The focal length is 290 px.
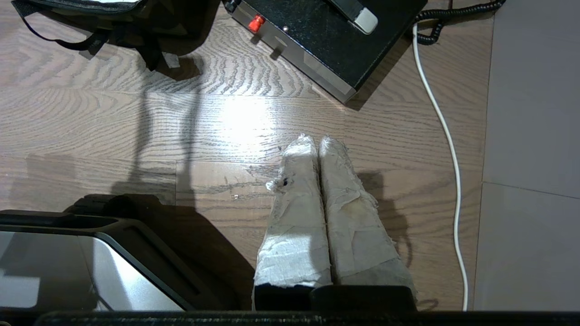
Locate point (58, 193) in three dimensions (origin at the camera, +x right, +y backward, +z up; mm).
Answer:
(-467, -584, -54)

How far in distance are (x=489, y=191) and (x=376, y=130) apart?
24.6 centimetres

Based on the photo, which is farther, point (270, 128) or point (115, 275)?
point (270, 128)

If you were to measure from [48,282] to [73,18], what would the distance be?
0.39 metres

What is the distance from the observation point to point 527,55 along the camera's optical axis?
468 millimetres

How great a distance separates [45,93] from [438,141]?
782 millimetres

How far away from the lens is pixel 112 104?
1.880 feet

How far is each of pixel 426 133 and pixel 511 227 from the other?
0.705 feet

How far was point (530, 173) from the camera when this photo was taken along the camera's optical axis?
45.5 cm

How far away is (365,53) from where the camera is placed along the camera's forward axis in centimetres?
41.6

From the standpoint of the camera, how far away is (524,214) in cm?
46.6

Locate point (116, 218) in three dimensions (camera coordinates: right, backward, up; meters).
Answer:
(-0.265, -0.443, -0.080)

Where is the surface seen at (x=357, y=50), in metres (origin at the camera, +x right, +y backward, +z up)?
(0.096, -0.416, 0.166)

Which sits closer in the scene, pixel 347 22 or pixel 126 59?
pixel 347 22

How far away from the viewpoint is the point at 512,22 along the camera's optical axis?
1.658 feet

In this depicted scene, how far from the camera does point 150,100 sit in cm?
57.1

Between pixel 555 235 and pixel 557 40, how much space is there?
10.99 inches

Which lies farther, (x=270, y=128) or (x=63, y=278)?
(x=270, y=128)

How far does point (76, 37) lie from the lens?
1.862 feet

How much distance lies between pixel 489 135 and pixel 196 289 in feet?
1.93

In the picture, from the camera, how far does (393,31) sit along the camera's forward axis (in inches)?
16.31
